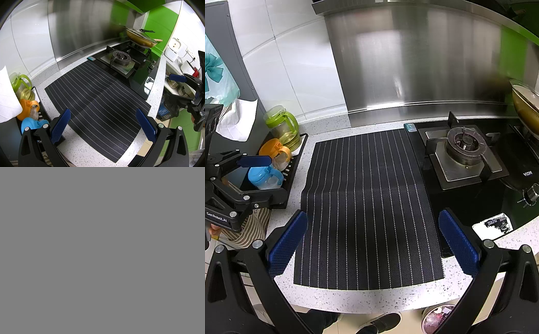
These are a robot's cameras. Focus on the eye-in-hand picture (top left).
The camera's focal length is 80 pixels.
In this picture, how far from the camera is the spot at (141,87) in inches? Leave out the unit. 14.8
Which is closer: the spot at (42,56), the speckled white counter at pixel (79,153)? speckled white counter at pixel (79,153)
hey which is further back, the spot at (100,141) or the spot at (123,90) spot at (123,90)
What depth does the camera see the spot at (144,95) at in inches? Leave out the unit. 13.8
I'd like the distance from the camera to the spot at (91,52). Answer in inches. Leave out the unit. 19.6
